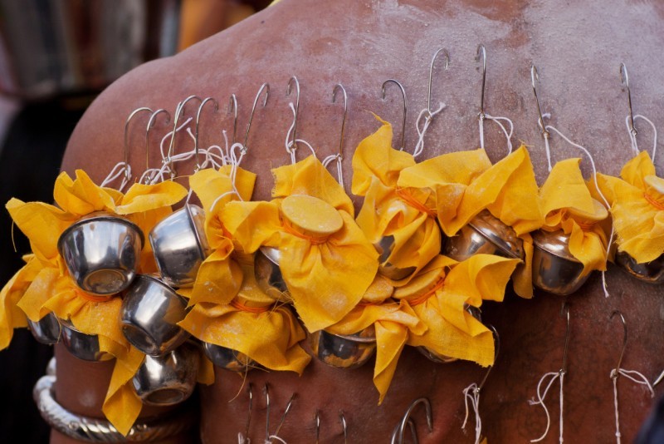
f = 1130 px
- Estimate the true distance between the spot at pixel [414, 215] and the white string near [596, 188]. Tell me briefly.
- About 9.9 cm apart.
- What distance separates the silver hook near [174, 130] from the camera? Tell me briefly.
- 63.4 cm.
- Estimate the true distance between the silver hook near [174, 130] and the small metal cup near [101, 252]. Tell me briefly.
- About 8.5 cm.
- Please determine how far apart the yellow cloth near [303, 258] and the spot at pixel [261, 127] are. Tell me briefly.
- Straight line: 9.1 cm.
